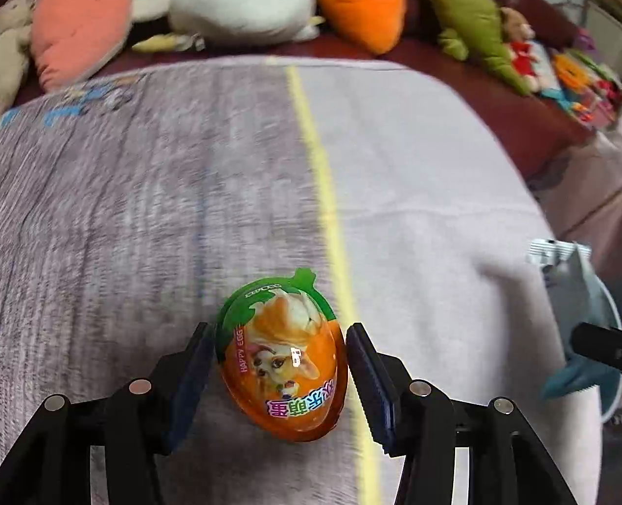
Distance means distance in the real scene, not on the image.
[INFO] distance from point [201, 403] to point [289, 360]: 0.08 meters.
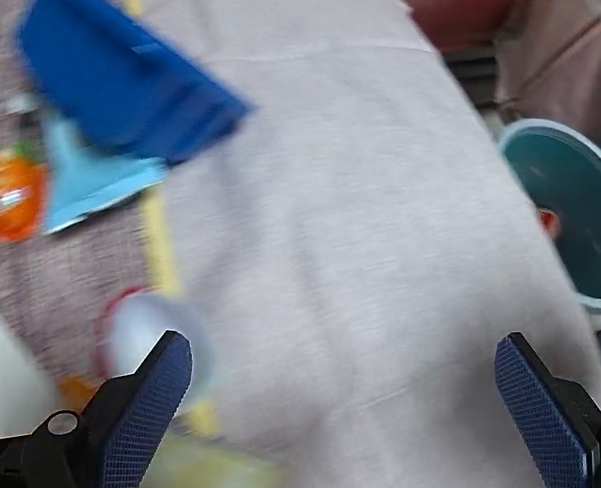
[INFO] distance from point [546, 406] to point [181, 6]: 0.38 meters.
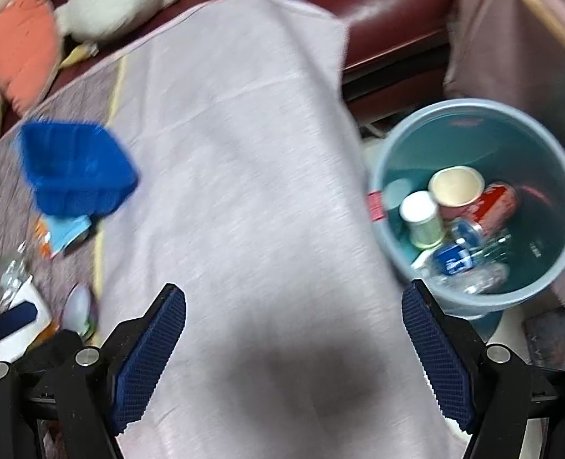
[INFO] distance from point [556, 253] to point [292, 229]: 0.27 meters.
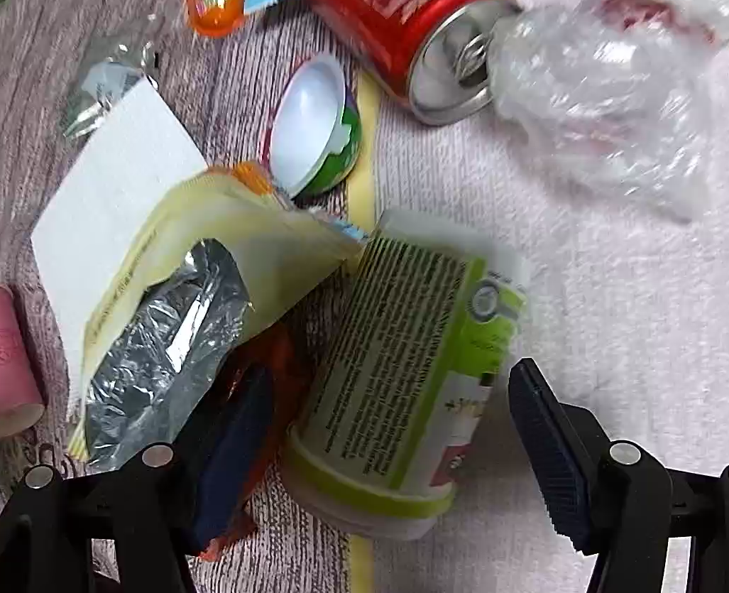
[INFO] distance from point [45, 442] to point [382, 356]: 0.27 meters.
